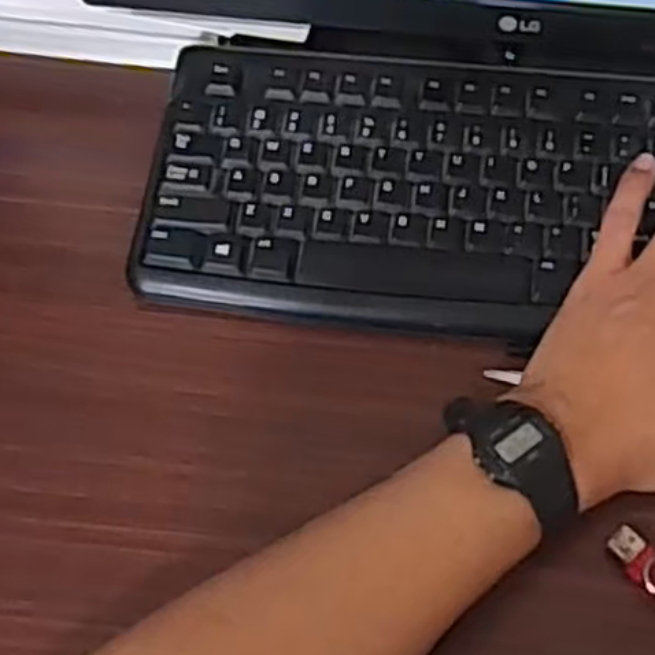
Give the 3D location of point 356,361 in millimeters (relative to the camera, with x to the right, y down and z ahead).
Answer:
(15, 15, 470)

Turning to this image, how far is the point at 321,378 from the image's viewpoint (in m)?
0.466

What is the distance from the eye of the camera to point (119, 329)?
1.622ft

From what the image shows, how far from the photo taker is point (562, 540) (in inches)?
16.44

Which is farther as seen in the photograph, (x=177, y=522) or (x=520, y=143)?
(x=520, y=143)

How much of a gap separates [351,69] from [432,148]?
0.221 ft

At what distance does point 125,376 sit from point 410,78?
0.214 metres

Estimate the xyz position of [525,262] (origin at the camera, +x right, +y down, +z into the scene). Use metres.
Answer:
(0.097, -0.032, 0.476)

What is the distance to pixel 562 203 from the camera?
48.5 cm

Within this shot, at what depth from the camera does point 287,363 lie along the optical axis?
0.472 m

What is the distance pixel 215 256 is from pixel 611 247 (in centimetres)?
18.9

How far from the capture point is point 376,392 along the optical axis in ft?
1.511

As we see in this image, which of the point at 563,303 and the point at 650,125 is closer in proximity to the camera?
the point at 563,303

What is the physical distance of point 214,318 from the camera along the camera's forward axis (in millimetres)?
494

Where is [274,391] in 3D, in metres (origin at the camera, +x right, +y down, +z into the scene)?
(-0.023, 0.029, 0.464)

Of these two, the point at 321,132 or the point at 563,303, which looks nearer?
the point at 563,303

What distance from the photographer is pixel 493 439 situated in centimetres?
39.6

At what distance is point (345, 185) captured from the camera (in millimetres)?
500

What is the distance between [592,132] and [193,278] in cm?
21.7

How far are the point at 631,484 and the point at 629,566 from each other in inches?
1.42

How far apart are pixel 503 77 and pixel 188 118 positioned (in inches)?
6.67
